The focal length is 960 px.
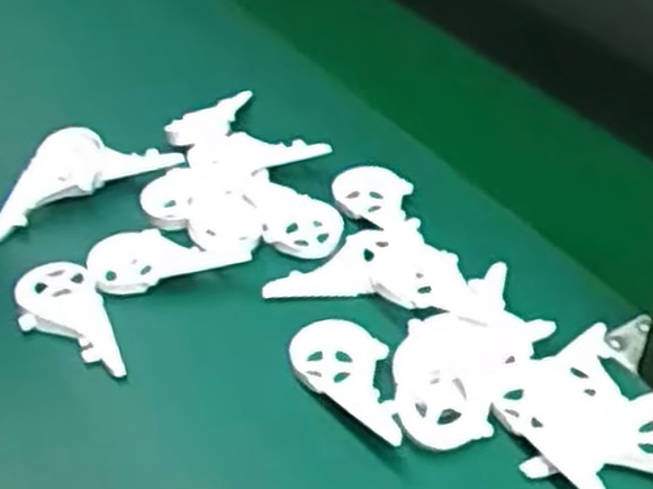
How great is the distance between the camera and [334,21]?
117.6 centimetres

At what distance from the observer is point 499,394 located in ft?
1.61

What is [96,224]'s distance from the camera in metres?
0.60

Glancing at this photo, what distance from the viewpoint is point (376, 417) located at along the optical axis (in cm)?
47.6

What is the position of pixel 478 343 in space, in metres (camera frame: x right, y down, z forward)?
(0.081, 0.053, 0.510)

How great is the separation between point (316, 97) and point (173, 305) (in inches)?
15.78

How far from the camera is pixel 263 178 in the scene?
24.67 inches

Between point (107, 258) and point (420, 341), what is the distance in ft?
0.64

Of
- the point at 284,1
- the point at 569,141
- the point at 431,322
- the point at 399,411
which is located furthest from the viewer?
the point at 284,1

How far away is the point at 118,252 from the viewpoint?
0.57 m

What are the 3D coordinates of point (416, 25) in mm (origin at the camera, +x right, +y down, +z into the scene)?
(110, -267, 1161)

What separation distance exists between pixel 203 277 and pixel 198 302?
0.61 inches

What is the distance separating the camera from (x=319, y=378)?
522 mm

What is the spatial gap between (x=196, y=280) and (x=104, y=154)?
0.12 metres

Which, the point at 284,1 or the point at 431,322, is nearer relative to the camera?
the point at 431,322

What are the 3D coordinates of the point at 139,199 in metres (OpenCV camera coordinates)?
(-0.120, -0.029, 0.615)

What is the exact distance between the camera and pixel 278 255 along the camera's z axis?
1.884 ft

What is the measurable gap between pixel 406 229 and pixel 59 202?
219 millimetres

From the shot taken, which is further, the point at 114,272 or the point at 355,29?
the point at 355,29

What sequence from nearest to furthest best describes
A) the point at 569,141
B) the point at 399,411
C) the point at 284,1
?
the point at 399,411
the point at 569,141
the point at 284,1

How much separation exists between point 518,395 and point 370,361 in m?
0.08

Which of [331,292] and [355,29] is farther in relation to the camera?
[355,29]

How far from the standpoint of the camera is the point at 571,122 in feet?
3.52
